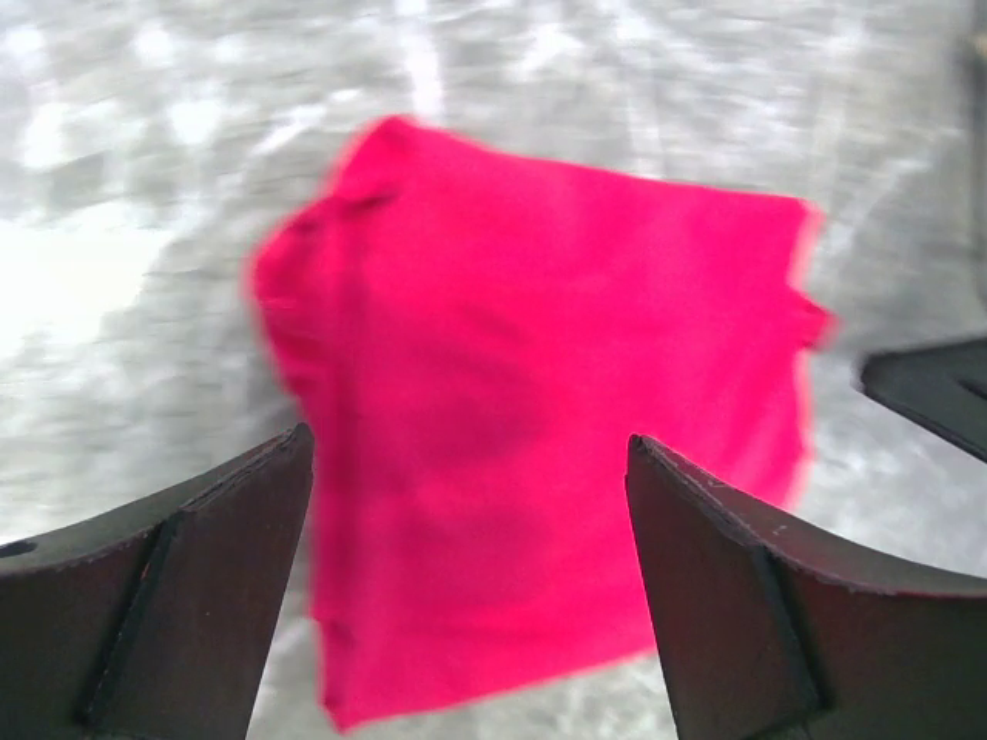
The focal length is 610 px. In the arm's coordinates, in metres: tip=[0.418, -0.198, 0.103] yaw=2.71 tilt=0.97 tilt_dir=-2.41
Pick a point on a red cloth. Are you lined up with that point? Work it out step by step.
Red cloth: at (481, 315)
Where the gripper would land, going straight down: (379, 420)
Offset right in the image ≈ 0.037 m
Offset up in the image ≈ 0.037 m
Image right, in the arm's axes = (cos(yaw), sin(yaw)) = (cos(2.71), sin(2.71)) = (-0.908, 0.418)
Image up, in the arm's axes = (-sin(yaw), cos(yaw)) = (-0.418, -0.908)
Move = offset right × image right + offset up × image up = 0.037 × (-0.908, 0.418) + 0.037 × (-0.418, -0.908) = (-0.049, -0.018) m
Goal = tip + move = (0.418, -0.198) + (-0.049, -0.018) = (0.369, -0.216) m
Length of the move = √((-0.049)² + (-0.018)²) = 0.052 m
Lined up (within 0.02 m)? 0.052 ≥ 0.02, so no
